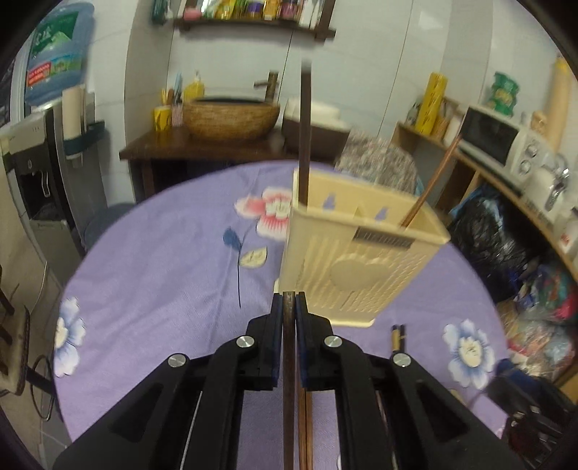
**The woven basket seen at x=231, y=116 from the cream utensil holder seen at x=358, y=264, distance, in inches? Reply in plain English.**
I get 25.7 inches.

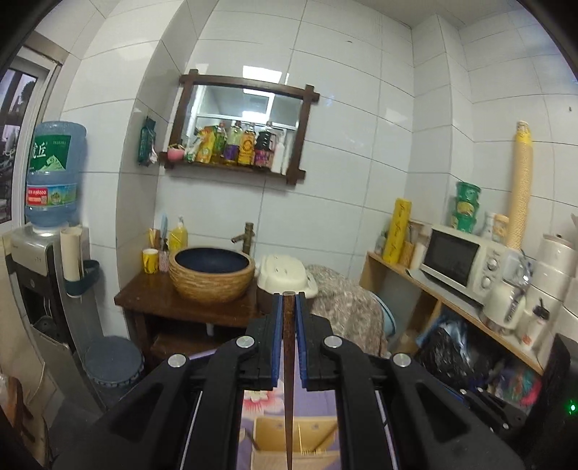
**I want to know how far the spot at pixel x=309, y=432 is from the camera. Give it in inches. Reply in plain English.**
10.5 inches, roughly.

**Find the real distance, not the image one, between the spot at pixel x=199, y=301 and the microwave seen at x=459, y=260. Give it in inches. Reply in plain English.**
That's roughly 43.3 inches.

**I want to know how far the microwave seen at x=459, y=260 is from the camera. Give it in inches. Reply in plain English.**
I'd estimate 29.5 inches.

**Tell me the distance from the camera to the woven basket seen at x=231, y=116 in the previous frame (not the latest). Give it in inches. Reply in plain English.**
24.1 inches from the camera.

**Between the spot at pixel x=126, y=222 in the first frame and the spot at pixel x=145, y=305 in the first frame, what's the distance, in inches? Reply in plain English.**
That's roughly 7.2 inches.

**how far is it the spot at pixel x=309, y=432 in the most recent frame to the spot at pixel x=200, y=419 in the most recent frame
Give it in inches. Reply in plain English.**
Approximately 14.0 inches.

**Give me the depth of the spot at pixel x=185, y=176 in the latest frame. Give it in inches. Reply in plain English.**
Estimated at 41.2 inches.

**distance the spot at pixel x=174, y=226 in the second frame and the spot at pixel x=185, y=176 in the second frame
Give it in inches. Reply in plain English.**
Looks like 10.7 inches.

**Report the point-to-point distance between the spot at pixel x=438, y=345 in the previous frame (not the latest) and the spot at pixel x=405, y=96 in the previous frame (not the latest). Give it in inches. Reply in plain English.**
approx 50.9 inches

